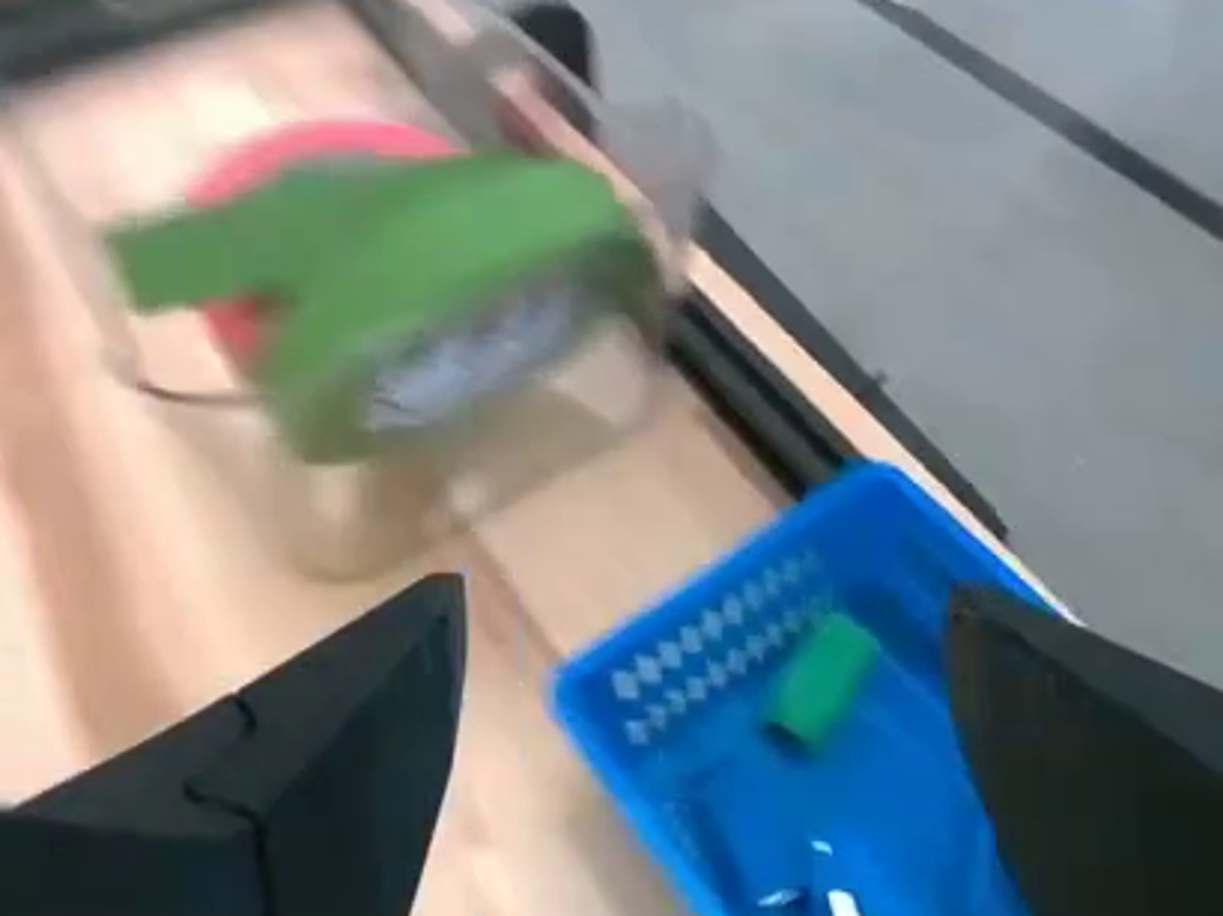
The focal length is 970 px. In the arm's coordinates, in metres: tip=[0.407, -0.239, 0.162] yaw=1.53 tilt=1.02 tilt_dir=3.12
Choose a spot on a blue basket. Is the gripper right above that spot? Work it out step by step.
Blue basket: at (824, 714)
Spot straight below the gripper: (677, 887)
Error right in the image ≈ 0.042 m
Error up in the image ≈ 0.052 m
Image right, in the arm's axes = (cos(yaw), sin(yaw)) = (cos(1.53), sin(1.53)) = (0.041, 0.999)
Image up, in the arm's axes = (-sin(yaw), cos(yaw)) = (-0.999, 0.041)
Move = error right × image right + error up × image up = 0.042 × (0.041, 0.999) + 0.052 × (-0.999, 0.041) = (-0.050, 0.044) m
New position = tip + move = (0.407, -0.239) + (-0.050, 0.044) = (0.357, -0.195) m
Distance to move = √((-0.050)² + 0.044²) = 0.067 m
Lined up (within 0.02 m)? 0.067 ≥ 0.02, so no
